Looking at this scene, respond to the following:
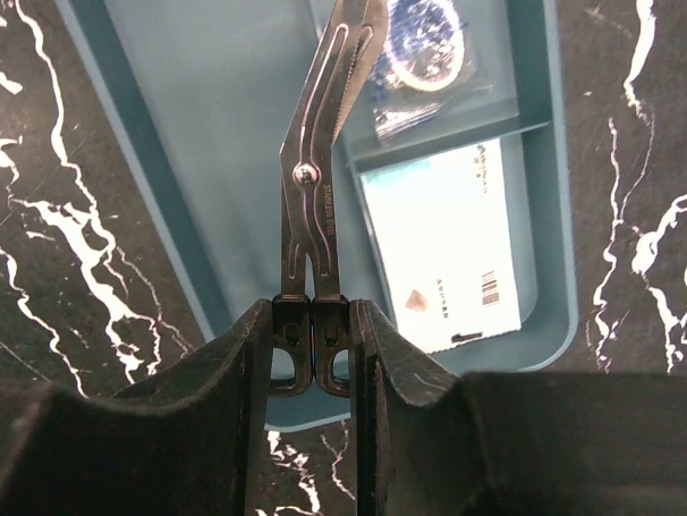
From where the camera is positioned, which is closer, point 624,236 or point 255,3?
point 255,3

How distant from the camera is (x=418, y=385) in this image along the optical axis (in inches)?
2.98

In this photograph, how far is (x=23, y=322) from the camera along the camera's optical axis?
0.207 meters

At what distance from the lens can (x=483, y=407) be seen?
0.033m

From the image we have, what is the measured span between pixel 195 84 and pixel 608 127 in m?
0.174

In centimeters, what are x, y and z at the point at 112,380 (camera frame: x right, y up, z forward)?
(-11.7, -6.2, 22.2)

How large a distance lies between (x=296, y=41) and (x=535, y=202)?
0.405 feet

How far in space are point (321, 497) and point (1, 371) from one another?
0.184 metres

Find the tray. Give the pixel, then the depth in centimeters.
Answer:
[155,151], 18.3 centimeters

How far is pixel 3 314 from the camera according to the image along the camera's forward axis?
205mm

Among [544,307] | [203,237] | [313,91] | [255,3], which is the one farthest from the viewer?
[544,307]

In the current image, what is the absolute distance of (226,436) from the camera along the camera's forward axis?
0.066 m

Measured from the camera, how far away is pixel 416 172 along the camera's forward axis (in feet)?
0.633

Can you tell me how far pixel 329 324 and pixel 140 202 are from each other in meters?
0.109

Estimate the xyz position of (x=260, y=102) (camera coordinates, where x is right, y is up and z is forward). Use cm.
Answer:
(-3.4, 6.2, 17.8)

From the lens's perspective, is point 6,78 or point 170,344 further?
point 170,344

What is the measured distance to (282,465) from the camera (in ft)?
0.821

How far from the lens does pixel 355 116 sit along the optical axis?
0.183 meters
